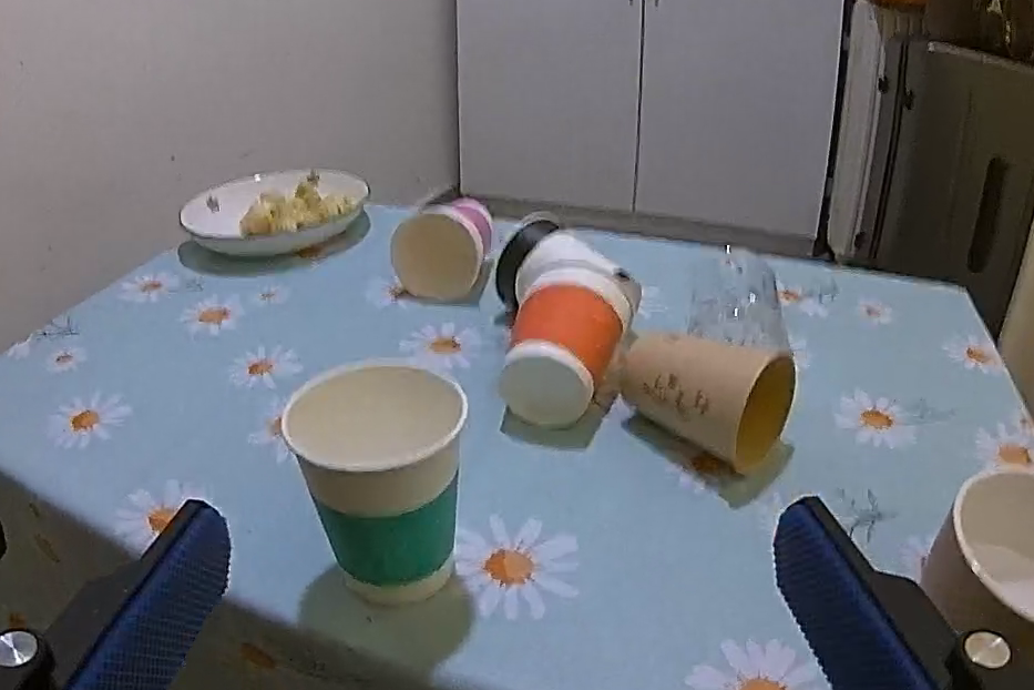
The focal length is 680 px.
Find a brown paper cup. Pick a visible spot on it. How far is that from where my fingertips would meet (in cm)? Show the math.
Where the fingertips would meet: at (502, 509), depth ≈ 12.9 cm
Brown paper cup: at (712, 393), depth ≈ 34.7 cm
Forward = object depth - fingertip depth = 34.7 - 12.9 = 21.8 cm
Right of the fingertips ≈ 11.3 cm
Down from the fingertips ≈ 0.1 cm
Total distance = √(forward² + right² + down²) = √(21.8² + 11.3² + 0.1²) = 24.6 cm
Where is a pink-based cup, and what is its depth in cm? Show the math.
Pixel: (439, 246)
Edges: (442, 203), (442, 302)
Size in the image = 302 - 203 = 99 px
True size ≈ 8.0 cm
Distance = focal length · true size / size in the image = 680 · 8.0 / 99 = 54.9 cm
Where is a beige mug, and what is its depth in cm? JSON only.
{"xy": [1033, 565], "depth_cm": 23.5}
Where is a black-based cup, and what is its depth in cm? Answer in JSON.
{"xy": [529, 261], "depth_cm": 48.6}
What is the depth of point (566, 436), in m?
0.398
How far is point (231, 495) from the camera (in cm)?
35.1
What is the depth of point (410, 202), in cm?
175.0
